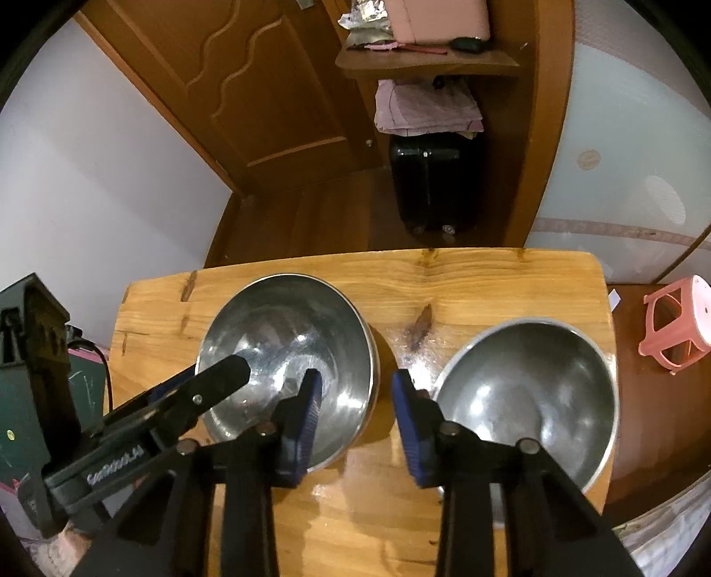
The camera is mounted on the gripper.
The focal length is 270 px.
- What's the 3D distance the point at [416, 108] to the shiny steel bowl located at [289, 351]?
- 27.2 inches.
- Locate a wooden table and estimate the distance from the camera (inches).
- [480, 275], 7.6 inches
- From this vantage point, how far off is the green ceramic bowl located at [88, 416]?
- Not in view.
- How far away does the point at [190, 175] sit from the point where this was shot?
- 40.8 inches.
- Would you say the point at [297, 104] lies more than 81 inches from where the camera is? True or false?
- False.
